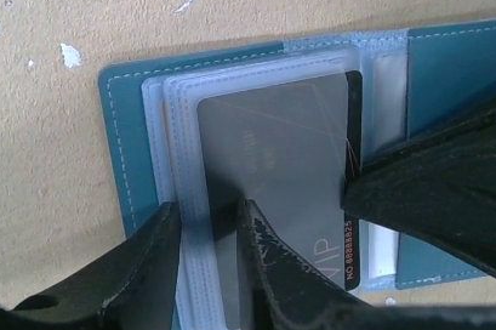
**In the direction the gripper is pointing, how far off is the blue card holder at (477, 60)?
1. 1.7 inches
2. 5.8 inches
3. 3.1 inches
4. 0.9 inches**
1. 1.7 inches

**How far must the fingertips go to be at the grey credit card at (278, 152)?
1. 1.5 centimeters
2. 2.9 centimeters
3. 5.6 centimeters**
2. 2.9 centimeters

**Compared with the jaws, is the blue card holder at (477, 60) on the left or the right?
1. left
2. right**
2. right

